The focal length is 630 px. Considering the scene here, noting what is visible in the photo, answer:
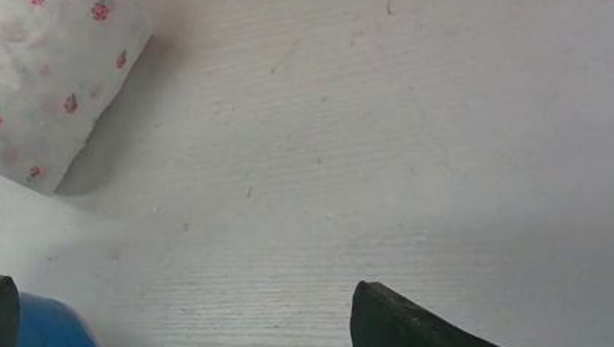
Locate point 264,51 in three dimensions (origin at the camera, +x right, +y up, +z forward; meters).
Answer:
(-0.024, 0.066, 0.346)

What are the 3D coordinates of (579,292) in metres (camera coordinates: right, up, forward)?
(0.106, -0.048, 0.268)

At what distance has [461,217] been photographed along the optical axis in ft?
0.951

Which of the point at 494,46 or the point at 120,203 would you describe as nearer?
the point at 494,46

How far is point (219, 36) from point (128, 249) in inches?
5.12

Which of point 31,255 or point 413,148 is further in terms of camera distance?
point 31,255

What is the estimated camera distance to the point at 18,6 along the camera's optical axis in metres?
0.278

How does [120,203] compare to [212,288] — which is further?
[120,203]

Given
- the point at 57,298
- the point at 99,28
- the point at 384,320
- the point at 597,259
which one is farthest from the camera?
the point at 57,298

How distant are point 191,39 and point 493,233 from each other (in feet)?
0.637

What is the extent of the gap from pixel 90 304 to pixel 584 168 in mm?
244

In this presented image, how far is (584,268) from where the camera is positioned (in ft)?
0.890

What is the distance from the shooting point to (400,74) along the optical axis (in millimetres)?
320

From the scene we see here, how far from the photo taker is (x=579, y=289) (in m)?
0.269

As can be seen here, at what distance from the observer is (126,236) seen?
33.1 centimetres

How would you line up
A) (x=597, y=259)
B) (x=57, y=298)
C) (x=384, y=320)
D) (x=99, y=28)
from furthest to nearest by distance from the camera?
(x=57, y=298) > (x=99, y=28) > (x=597, y=259) > (x=384, y=320)

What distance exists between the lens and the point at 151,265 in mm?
321

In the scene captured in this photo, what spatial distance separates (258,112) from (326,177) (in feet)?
0.175

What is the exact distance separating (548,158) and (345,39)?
0.113 meters

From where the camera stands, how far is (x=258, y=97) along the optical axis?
0.337m

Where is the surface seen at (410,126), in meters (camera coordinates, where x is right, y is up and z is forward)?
(0.047, 0.022, 0.310)

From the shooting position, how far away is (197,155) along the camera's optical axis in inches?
13.22

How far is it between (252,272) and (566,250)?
0.444ft
